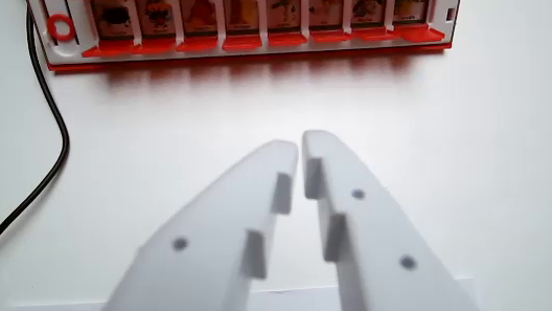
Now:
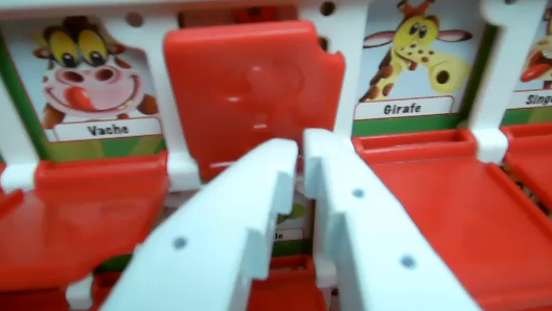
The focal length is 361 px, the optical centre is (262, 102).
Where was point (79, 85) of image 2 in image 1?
out of view
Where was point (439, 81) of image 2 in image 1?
out of view
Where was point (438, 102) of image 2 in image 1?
out of view
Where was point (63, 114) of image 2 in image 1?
out of view
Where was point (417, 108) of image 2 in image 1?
out of view
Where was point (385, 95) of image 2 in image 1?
out of view
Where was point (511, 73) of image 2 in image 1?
out of view
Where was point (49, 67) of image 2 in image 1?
out of view
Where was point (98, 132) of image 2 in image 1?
out of view
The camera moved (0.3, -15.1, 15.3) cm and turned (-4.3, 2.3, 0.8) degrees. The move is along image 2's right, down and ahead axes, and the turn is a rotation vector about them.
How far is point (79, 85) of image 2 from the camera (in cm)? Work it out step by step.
Same point in image 1: out of view, so can't triangulate
Depth: about 6.9 cm
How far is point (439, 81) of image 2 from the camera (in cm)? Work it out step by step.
Same point in image 1: out of view, so can't triangulate
Depth: about 7.4 cm
